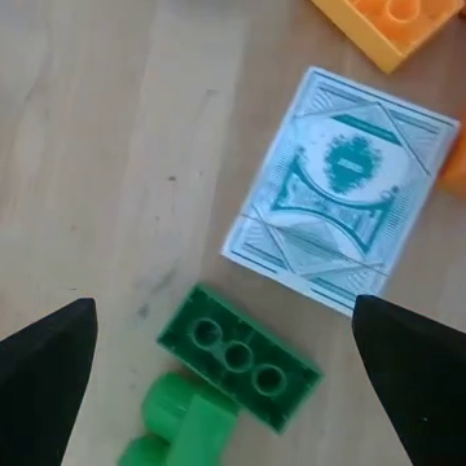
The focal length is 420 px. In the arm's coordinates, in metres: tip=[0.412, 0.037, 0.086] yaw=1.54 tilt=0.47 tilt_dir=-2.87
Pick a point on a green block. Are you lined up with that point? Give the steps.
Green block: at (229, 350)
Where the gripper would land: (234, 296)
Offset right in the image ≈ -0.001 m
Offset up in the image ≈ -0.022 m
Image right, in the arm's axes = (cos(yaw), sin(yaw)) = (cos(1.54), sin(1.54)) = (0.031, 1.000)
Image up, in the arm's axes = (-sin(yaw), cos(yaw)) = (-1.000, 0.031)
Move = offset right · image right + offset up · image up = -0.001 · (0.031, 1.000) + (-0.022) · (-1.000, 0.031) = (0.022, -0.002) m
Target = tip + move = (0.412, 0.037) + (0.022, -0.002) = (0.434, 0.035) m
Distance to move = √(0.022² + (-0.002)²) = 0.022 m
Lined up (within 0.02 m)? 0.022 ≥ 0.02, so no
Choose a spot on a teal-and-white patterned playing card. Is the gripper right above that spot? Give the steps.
Teal-and-white patterned playing card: at (359, 148)
Where the gripper would land: (234, 296)
Offset right in the image ≈ 0.053 m
Offset up in the image ≈ 0.062 m
Image right, in the arm's axes = (cos(yaw), sin(yaw)) = (cos(1.54), sin(1.54)) = (0.031, 1.000)
Image up, in the arm's axes = (-sin(yaw), cos(yaw)) = (-1.000, 0.031)
Move = offset right · image right + offset up · image up = 0.053 · (0.031, 1.000) + 0.062 · (-1.000, 0.031) = (-0.060, 0.055) m
Target = tip + move = (0.412, 0.037) + (-0.060, 0.055) = (0.352, 0.092) m
Distance to move = √((-0.060)² + 0.055²) = 0.081 m
Lined up (within 0.02 m)? 0.081 ≥ 0.02, so no
